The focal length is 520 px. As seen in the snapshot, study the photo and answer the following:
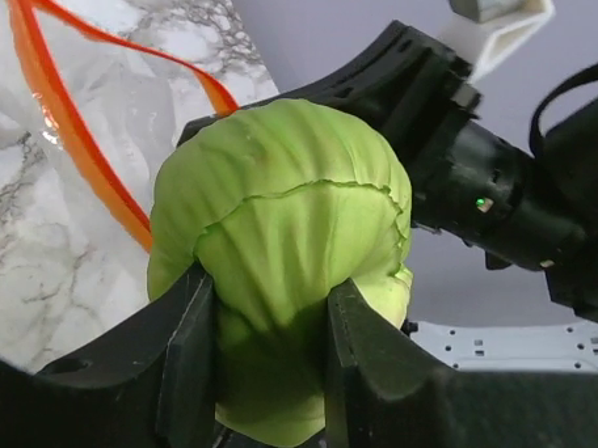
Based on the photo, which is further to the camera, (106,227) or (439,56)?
(106,227)

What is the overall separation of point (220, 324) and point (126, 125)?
424mm

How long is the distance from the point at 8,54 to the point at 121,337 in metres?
0.41

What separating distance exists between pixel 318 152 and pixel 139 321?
55 millimetres

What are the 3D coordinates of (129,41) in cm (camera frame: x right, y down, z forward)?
(-17.7, -19.1, 52.6)

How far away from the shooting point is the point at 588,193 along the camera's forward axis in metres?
0.23

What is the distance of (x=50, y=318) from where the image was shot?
1.277ft

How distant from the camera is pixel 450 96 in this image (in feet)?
0.69

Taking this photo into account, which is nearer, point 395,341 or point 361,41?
point 395,341

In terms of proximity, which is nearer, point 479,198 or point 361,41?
point 479,198

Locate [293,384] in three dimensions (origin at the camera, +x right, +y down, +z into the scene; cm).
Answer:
(-0.1, 3.8, 12.2)

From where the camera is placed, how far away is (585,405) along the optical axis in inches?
1.31

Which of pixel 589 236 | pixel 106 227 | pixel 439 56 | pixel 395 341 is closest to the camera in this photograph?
pixel 395 341

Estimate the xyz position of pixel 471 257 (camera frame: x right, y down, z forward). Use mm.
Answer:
(268, 52, 804)

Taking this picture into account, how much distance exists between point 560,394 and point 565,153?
0.759ft

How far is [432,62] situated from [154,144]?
0.37 meters

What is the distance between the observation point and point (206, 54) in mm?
631

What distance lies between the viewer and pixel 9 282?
0.37 meters

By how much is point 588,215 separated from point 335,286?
181mm

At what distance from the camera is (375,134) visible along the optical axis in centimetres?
13.5

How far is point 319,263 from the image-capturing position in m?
0.12

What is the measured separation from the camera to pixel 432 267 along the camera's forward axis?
0.84 m

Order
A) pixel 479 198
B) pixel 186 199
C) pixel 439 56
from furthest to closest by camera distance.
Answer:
pixel 479 198
pixel 439 56
pixel 186 199
